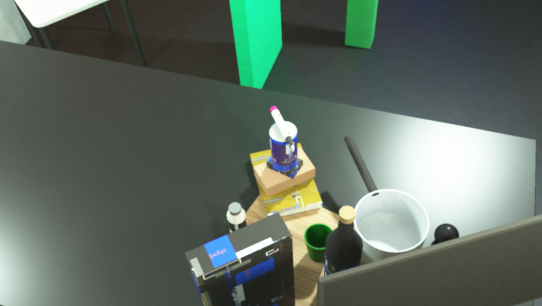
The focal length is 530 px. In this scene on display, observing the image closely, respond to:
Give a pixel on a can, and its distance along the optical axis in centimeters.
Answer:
[283,148], 127.3 centimeters

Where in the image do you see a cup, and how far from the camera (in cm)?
(317, 240), 128.1 cm

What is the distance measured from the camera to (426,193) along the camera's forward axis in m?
1.379

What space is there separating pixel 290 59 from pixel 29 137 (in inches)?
57.62

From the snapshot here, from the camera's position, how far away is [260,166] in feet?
4.549

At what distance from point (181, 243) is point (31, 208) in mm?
432

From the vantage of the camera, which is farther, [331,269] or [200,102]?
[200,102]

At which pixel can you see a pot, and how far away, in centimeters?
(386,217), 133.2 centimeters

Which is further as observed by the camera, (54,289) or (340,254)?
(54,289)

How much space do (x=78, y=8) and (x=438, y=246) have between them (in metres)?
2.046

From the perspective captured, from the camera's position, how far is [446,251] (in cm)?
77.5

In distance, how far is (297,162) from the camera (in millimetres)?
1362

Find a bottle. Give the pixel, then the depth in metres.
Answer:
(343,244), 1.044 metres

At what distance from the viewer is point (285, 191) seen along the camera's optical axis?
54.27 inches

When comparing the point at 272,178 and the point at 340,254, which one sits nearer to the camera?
the point at 340,254

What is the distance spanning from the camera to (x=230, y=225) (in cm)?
129.9

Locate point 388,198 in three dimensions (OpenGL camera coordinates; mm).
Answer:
(286, -112, -1299)

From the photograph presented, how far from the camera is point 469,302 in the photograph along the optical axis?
967 millimetres

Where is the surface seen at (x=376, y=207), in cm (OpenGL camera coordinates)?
(26.3, -13.6, -132.5)

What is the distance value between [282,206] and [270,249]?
38.2 cm

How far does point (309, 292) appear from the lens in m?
1.219
